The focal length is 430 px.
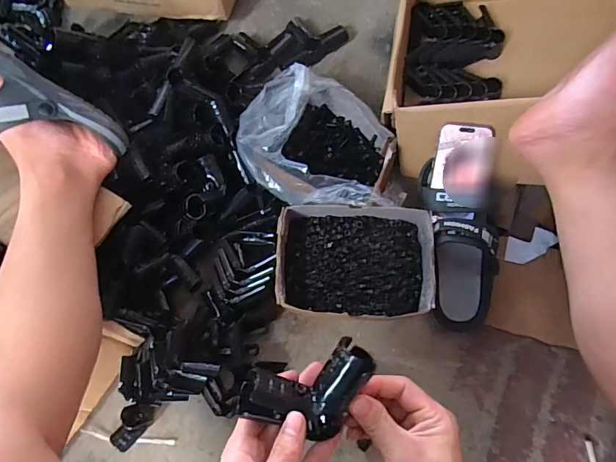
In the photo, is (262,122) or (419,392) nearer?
(419,392)

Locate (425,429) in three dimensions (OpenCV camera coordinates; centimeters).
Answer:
(9.3, 15.7, 33.7)

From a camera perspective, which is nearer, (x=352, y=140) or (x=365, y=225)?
(x=365, y=225)

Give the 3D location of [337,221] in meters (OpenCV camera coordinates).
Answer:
(0.043, -0.014, 0.628)

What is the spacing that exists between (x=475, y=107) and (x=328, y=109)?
0.23 m

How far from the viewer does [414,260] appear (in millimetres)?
618

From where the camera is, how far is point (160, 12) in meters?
0.76

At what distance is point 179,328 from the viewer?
1.927 ft

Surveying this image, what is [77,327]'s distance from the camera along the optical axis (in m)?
0.47

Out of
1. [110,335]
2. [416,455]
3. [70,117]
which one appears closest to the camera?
[416,455]

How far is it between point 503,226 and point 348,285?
249 millimetres

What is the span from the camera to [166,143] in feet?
2.04

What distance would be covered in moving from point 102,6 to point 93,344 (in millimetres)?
608

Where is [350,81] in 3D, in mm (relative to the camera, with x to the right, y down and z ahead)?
(78, -274, 778)

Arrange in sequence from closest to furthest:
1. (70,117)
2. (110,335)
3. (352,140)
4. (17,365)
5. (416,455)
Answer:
(416,455) → (17,365) → (70,117) → (110,335) → (352,140)

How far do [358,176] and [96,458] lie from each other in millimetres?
567

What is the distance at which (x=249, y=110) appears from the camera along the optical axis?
60.5 cm

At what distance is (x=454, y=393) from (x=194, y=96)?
22.11 inches

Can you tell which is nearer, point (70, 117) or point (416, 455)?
point (416, 455)

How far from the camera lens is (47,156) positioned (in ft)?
1.74

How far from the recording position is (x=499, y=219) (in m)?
0.63

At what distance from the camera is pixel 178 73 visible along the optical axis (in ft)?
2.00

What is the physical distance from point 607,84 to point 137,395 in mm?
698
